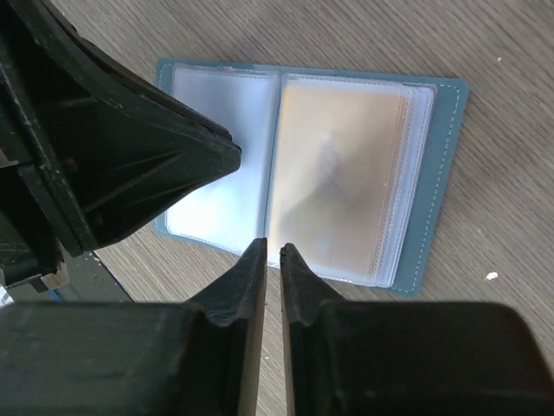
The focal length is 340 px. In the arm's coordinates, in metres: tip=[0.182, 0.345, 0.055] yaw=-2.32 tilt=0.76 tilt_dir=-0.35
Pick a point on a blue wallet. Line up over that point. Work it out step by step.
Blue wallet: pixel (341, 178)
Where the gripper would land: (290, 234)
Error right in the image: about 0.024 m
Error up in the image: about 0.030 m
Image right, in the arm's axes = (cos(yaw), sin(yaw)) = (cos(-2.32), sin(-2.32)) = (-0.681, -0.732)
Image up, in the arm's axes = (-sin(yaw), cos(yaw)) = (0.732, -0.681)
Move = error right * image right + error up * image up = 0.024 * (-0.681, -0.732) + 0.030 * (0.732, -0.681) = (0.006, -0.038) m
New position = tip + move = (0.182, 0.345) + (0.006, -0.038) = (0.188, 0.307) m
Distance to move = sqrt(0.006^2 + (-0.038)^2) = 0.038 m
Already lined up (within 0.02 m)? 0.038 >= 0.02, so no
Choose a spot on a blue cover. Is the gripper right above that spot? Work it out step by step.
Blue cover: pixel (453, 91)
Where the gripper would land: (290, 234)
Error right in the image: about 0.069 m
Error up in the image: about 0.068 m
Image right, in the arm's axes = (cos(yaw), sin(yaw)) = (cos(-2.32), sin(-2.32)) = (-0.681, -0.732)
Image up, in the arm's axes = (-sin(yaw), cos(yaw)) = (0.732, -0.681)
Move = error right * image right + error up * image up = 0.069 * (-0.681, -0.732) + 0.068 * (0.732, -0.681) = (0.003, -0.097) m
New position = tip + move = (0.182, 0.345) + (0.003, -0.097) = (0.185, 0.248) m
Distance to move = sqrt(0.003^2 + (-0.097)^2) = 0.097 m
Lined up (within 0.02 m)? 0.097 >= 0.02, so no
